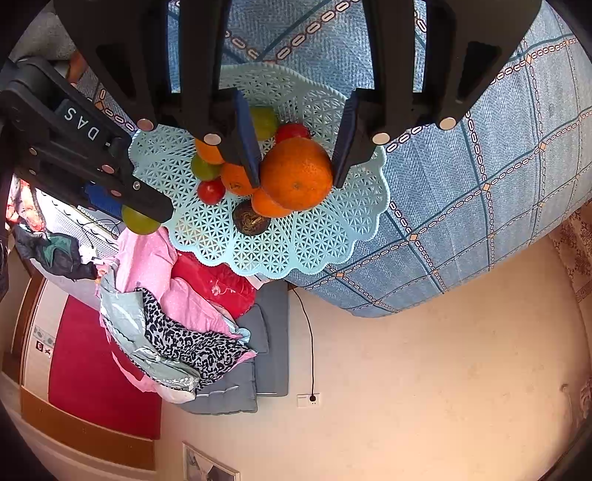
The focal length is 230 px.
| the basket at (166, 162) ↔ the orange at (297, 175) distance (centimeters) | 14 |
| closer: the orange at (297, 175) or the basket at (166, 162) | orange |
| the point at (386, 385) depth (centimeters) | 92 |
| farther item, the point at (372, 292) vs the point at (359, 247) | point at (372, 292) |
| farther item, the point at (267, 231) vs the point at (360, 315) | point at (360, 315) |
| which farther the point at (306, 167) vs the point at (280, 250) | point at (280, 250) |
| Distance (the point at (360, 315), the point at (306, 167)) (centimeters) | 45 |
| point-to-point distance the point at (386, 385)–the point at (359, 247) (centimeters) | 102 |
